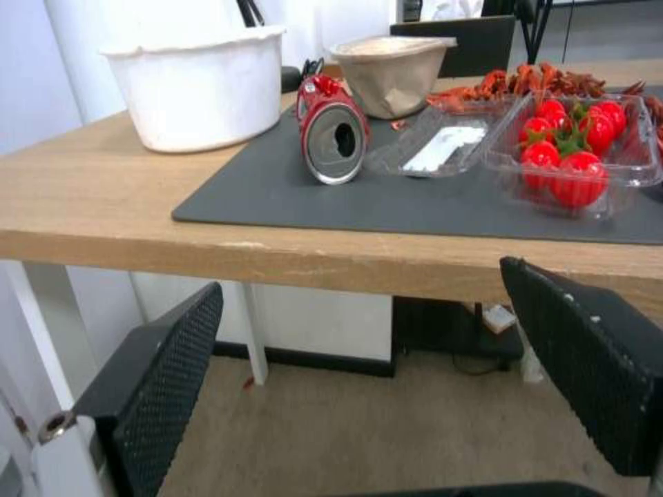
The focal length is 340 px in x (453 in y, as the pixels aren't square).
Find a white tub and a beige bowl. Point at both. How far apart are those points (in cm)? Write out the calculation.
White tub: at (204, 95), depth: about 37.4 cm
Beige bowl: at (390, 71), depth: about 39.9 cm
Difference in the image plane: about 21.4 cm
Depth difference = 39.9 - 37.4 = 2.5 cm
Distance = sqrt(difference in the image plane^2 + depth difference^2) = sqrt(21.4^2 + 2.5^2) = 21.5 cm
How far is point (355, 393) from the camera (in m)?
1.115
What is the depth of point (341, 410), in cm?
107.1
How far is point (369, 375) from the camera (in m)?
1.163
